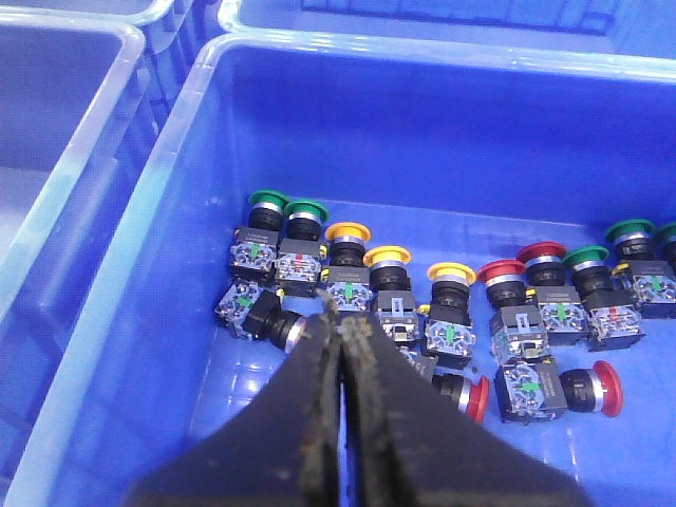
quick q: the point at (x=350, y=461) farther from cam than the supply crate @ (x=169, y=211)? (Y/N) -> N
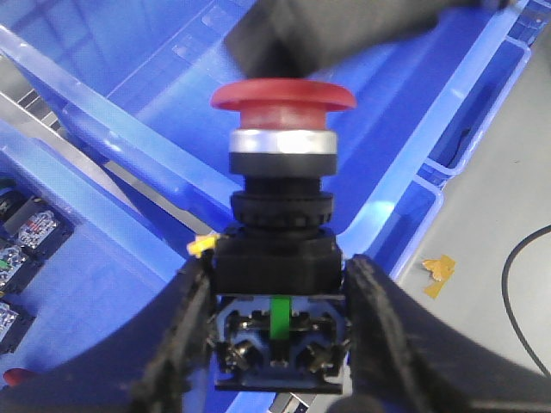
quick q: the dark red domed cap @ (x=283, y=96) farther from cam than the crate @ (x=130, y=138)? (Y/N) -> N
